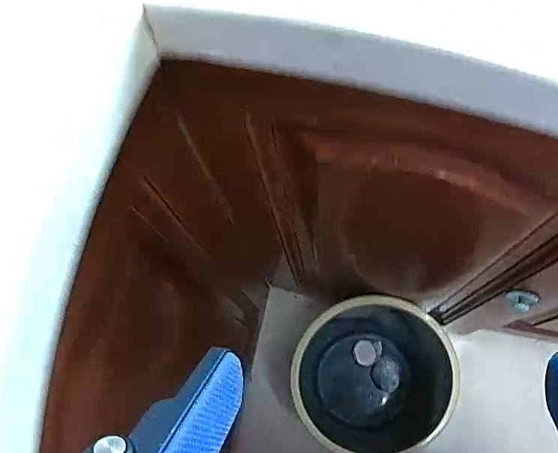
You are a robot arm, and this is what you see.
camera to the spot at x=421, y=356 distance pls
Round it. Answer in a sentence.
The depth is 0.74 meters.
Between the spot at x=507, y=268 and the spot at x=20, y=445, which is at greater depth? Answer in a sentence.
That's the spot at x=507, y=268.
Say which is more distant from the camera: the spot at x=229, y=339 or the spot at x=548, y=157. Answer in a sentence.
The spot at x=229, y=339, it's more distant.
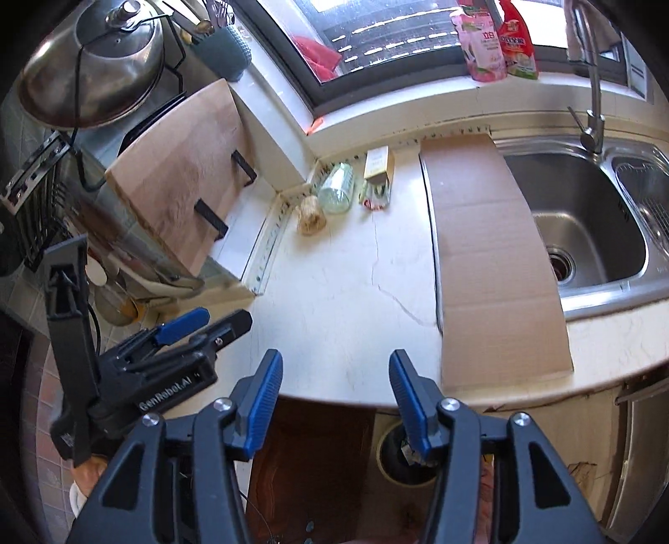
camera to the spot at x=328, y=368 distance pls
Round it. Answer in a sentence.
The depth is 0.35 meters.
Say which is more distant from the camera: the spot at x=330, y=473 or the spot at x=382, y=218. Answer in a sentence.
The spot at x=330, y=473, it's more distant.
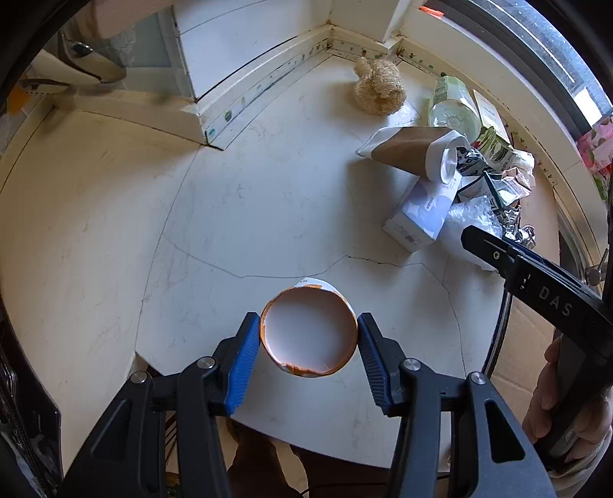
camera to the spot at x=420, y=77 distance pls
Round it. Answer in a sentence.
The depth is 0.27 meters.
Say which is more distant from the camera: the spot at x=256, y=234 or the spot at x=337, y=343. Answer in a sentence.
The spot at x=256, y=234, it's more distant.
